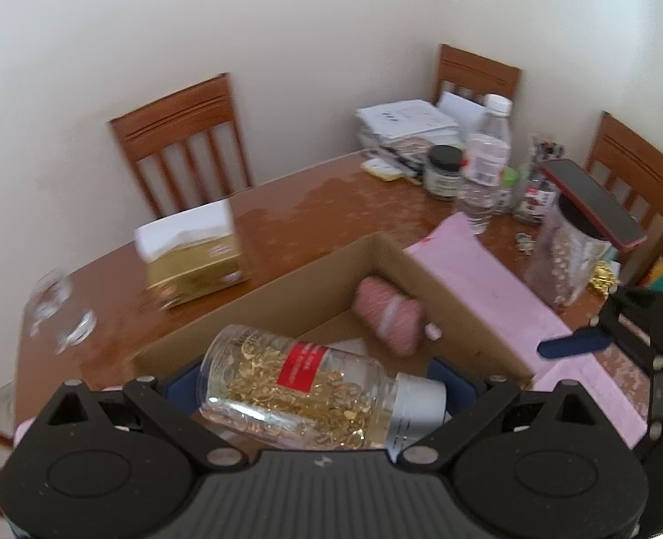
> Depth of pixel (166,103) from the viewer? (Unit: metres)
That's 0.80 metres.
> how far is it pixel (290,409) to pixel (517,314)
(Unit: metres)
Around 0.38 metres, point to point.
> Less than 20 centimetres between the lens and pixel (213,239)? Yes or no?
No
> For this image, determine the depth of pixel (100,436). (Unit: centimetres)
Approximately 5 centimetres.
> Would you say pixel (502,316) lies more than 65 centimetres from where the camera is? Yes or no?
No
